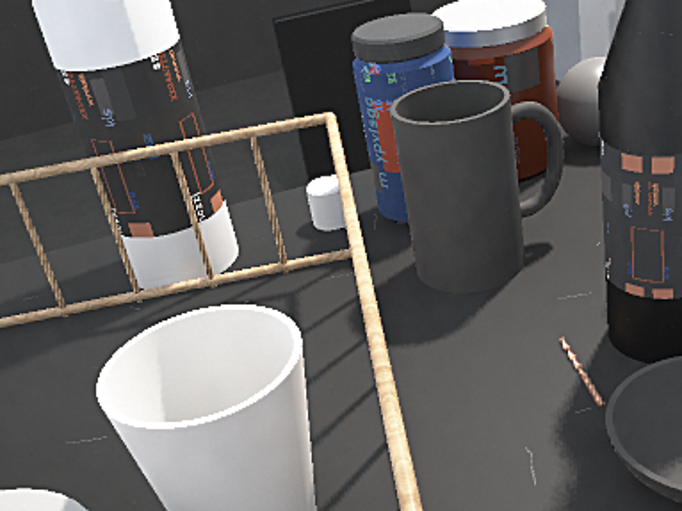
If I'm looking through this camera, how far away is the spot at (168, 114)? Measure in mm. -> 567
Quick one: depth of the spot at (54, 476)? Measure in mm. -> 466
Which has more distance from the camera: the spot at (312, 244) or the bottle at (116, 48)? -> spot at (312, 244)
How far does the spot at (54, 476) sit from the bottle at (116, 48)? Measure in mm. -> 240
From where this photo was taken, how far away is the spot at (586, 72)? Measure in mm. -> 658
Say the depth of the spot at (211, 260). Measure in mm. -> 615
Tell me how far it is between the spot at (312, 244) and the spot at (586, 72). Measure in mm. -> 235
